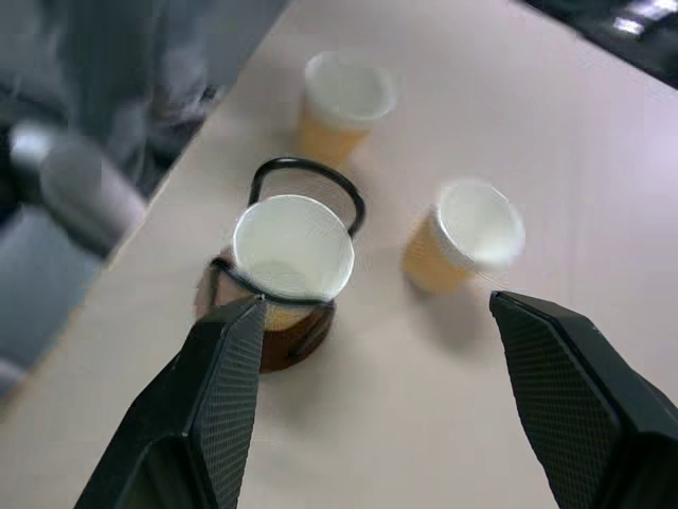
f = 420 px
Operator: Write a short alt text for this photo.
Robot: A robot gripper's view of paper cups on a pale tabletop, one of them in a brown holder with black handles.
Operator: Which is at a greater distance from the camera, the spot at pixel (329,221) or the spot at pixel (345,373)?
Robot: The spot at pixel (345,373)
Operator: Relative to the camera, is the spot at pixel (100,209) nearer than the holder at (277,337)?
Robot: No
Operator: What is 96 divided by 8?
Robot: 12
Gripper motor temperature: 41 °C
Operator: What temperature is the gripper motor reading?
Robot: The gripper motor is reading 41 °C.
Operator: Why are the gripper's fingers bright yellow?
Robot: The gripper's fingers aren't yellow; they're black.
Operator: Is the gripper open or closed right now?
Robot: It's open
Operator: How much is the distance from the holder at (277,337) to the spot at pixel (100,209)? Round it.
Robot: 30cm
